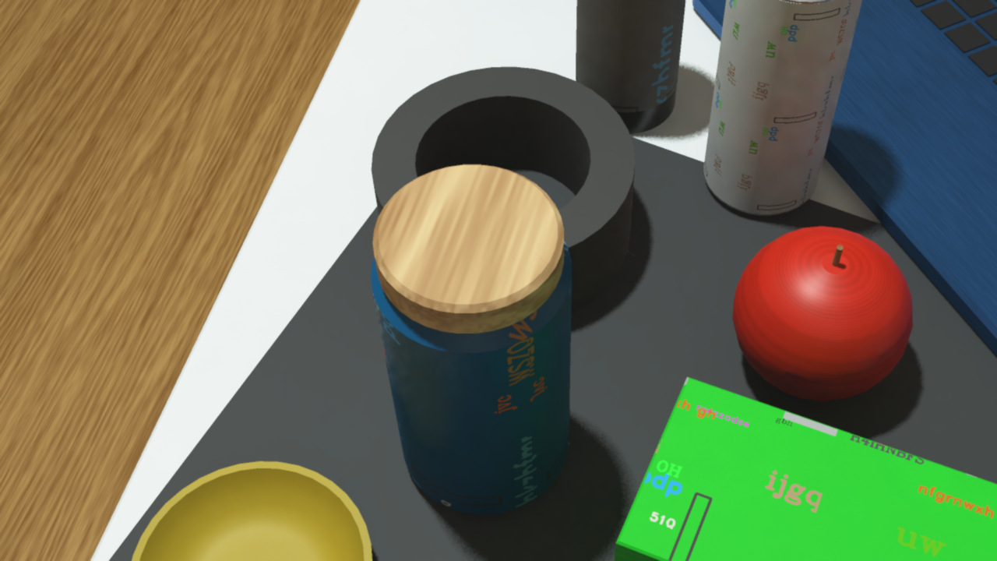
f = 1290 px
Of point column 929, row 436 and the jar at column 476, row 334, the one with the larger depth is point column 929, row 436.
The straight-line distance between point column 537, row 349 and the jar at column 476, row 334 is 2.4cm.
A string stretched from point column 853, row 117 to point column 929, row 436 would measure 16.8cm.
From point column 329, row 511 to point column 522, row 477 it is 7.6cm.
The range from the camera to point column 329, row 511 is 49.7cm.
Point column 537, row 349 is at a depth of 42.4cm.
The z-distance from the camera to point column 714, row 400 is 44.1cm.
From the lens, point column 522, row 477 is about 48.5cm away.
